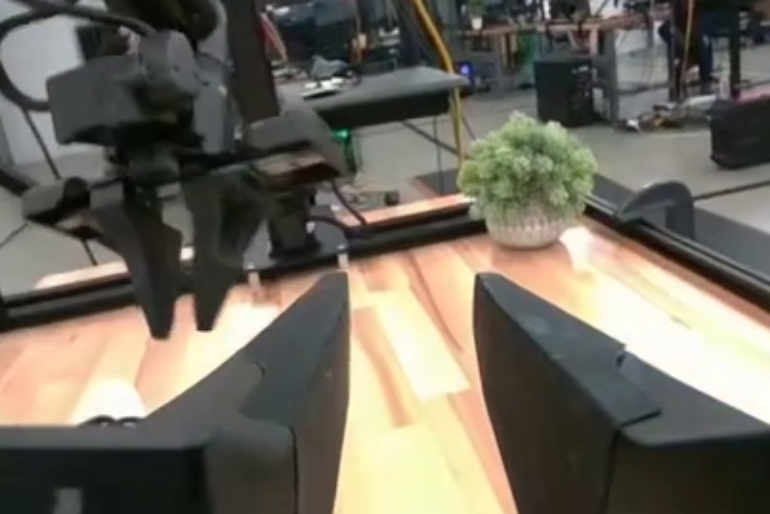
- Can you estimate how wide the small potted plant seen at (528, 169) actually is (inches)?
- 5 inches
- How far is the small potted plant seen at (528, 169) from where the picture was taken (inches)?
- 25 inches
